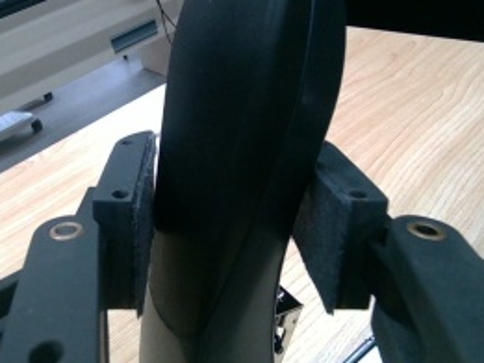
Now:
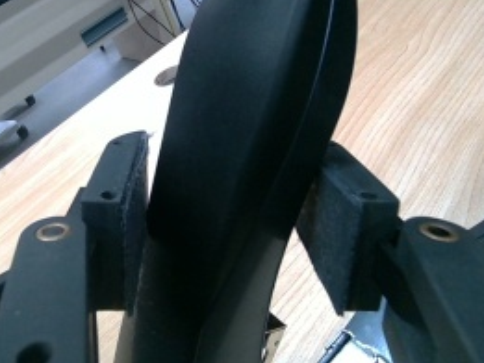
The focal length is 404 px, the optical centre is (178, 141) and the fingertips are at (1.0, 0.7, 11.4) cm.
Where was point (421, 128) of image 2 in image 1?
[452, 168]
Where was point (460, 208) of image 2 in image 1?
out of view
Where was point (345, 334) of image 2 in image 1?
[371, 341]
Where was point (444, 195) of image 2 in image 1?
[471, 229]
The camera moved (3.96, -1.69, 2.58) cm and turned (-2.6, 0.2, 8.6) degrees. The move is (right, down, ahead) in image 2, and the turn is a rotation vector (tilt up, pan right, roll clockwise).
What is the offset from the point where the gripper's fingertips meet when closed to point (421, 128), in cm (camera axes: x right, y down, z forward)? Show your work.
In image 1: (452, 168)
Lens distortion: small
With the camera's turn undone = (452, 168) rotated by (2.6, -0.2, -8.6) degrees = (450, 109)
Shift in x = 450 - 421 = 29 px
Pixels from centre = 450 - 178 = 272 px
Depth = (focal length · move right - pixels from centre · move ahead) / shift = (404 · 3.96 - 272 · 2.58) / 29 = (1599.84 - 701.76) / 29 = 898.08 / 29 = 31.0 cm
Right of the camera ≈ 18.8 cm
Down from the camera ≈ -1.0 cm
Offset = (right, down, depth) - fingertips = (18.8, -1.0, 31.0) - (1.0, 0.7, 11.4) = (17.8, -1.7, 19.6) cm
Between the fingers? no
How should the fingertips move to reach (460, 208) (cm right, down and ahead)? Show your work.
In image 1: out of view, so can't triangulate
Estimated depth ≈ 25.2 cm
Right of the camera ≈ 17.8 cm
Down from the camera ≈ 4.2 cm
Offset = (right, down, depth) - fingertips = (17.8, 4.2, 25.2) - (1.0, 0.7, 11.4) = (16.8, 3.5, 13.8) cm
Between the fingers? no
